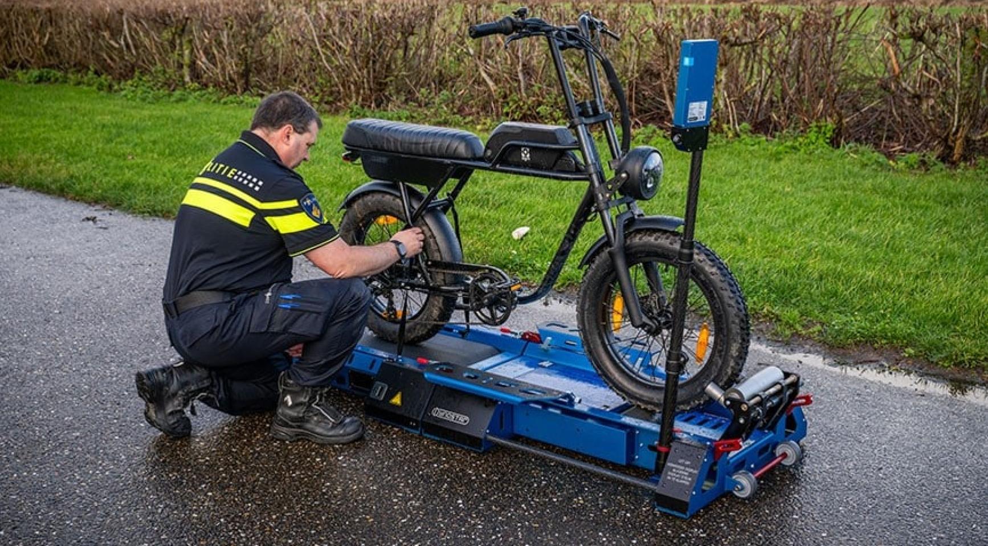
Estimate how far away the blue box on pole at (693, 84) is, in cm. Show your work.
Endpoints: (700, 39), (689, 128)
Real span: about 30.2 cm
Span in pixels = sqrt((700 - 689)^2 + (128 - 39)^2) = 90 px
Focal length: about 1100 px
Depth = focal length * real span / span in pixels = 1100 * 30.2 / 90 = 369.1 cm
